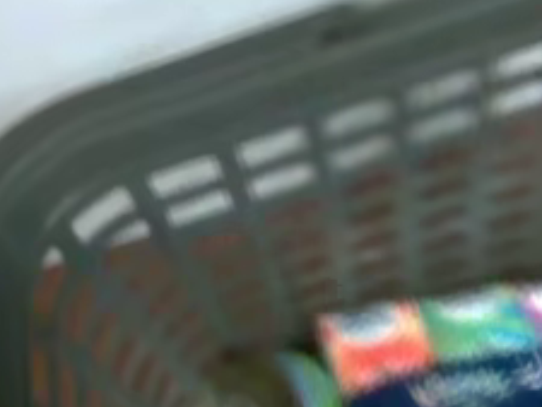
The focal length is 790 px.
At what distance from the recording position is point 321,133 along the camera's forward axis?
0.305 metres

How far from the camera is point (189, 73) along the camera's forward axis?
0.922ft

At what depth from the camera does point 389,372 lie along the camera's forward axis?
1.291ft

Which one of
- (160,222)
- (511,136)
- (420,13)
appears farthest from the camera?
(511,136)

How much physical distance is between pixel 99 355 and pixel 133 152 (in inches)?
3.69

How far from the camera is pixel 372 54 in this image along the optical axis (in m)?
0.280

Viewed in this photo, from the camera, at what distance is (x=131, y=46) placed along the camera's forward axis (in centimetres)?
43.6

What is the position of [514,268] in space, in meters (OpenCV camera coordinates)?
(0.136, 0.037, 0.440)

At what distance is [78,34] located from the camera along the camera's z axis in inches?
16.51

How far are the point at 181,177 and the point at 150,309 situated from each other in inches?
3.22

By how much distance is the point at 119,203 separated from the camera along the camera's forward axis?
29.9 centimetres

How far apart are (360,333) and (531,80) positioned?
16.2cm

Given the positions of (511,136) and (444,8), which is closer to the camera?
(444,8)

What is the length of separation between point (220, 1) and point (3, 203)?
0.199 meters

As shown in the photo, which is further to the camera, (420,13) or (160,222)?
(160,222)

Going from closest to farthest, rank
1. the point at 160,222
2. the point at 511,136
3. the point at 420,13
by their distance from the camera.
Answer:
the point at 420,13 → the point at 160,222 → the point at 511,136

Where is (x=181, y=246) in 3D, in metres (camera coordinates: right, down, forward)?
(-0.038, 0.018, 0.333)

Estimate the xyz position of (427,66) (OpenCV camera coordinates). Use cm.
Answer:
(5.8, -5.1, 29.1)

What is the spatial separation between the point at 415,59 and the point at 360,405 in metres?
0.184

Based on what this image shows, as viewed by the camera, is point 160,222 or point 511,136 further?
point 511,136

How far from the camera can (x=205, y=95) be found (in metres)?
0.278

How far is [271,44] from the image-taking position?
0.281 m

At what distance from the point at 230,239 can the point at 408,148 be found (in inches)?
3.40
